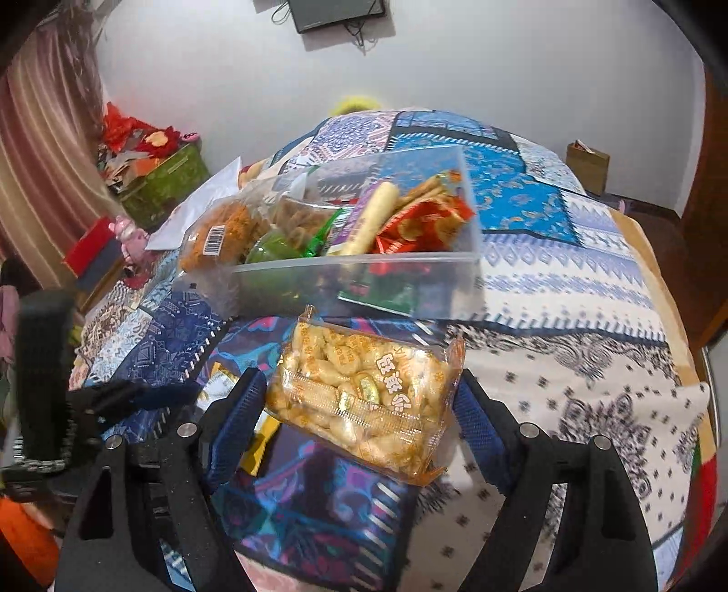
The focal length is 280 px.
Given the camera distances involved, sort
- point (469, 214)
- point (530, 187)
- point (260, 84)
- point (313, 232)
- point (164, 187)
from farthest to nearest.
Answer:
point (164, 187) → point (260, 84) → point (530, 187) → point (313, 232) → point (469, 214)

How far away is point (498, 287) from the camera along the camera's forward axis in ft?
0.70

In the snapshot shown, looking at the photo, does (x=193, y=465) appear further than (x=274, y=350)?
No

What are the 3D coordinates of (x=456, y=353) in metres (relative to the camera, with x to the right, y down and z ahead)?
(0.038, 0.020, 0.102)

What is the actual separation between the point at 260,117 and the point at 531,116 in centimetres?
135.7

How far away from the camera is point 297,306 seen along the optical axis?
22.8 cm

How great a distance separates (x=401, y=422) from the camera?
3.59 inches

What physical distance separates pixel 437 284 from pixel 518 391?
8.6cm

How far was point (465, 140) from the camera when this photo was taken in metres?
0.39

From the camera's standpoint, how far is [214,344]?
24.6 centimetres

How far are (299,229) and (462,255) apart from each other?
15.4 centimetres

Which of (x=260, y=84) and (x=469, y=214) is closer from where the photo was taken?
(x=469, y=214)

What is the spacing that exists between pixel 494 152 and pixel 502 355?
368 mm

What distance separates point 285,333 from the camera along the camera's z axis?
0.770 feet

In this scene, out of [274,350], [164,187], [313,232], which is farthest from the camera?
[164,187]

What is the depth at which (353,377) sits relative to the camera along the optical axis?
0.10 meters

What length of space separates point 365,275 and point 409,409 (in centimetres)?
10.4

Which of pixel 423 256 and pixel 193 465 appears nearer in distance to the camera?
pixel 193 465

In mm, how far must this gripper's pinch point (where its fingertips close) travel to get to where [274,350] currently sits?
120

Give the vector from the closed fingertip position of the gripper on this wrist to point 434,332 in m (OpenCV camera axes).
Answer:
(0.055, -0.015, 0.068)

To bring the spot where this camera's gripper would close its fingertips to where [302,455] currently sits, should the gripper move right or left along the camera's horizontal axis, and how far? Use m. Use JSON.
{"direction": "left", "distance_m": 0.034}

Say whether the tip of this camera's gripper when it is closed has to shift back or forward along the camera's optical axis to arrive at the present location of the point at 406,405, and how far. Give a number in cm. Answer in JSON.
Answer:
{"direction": "back", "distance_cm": 3.6}

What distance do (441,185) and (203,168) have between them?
1732 mm

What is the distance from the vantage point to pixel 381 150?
412mm

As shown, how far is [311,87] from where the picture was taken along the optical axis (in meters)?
1.05

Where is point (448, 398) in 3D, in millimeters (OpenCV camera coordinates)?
(35, 36, 97)

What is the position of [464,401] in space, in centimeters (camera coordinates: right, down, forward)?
(4.1, 3.8, 9.7)
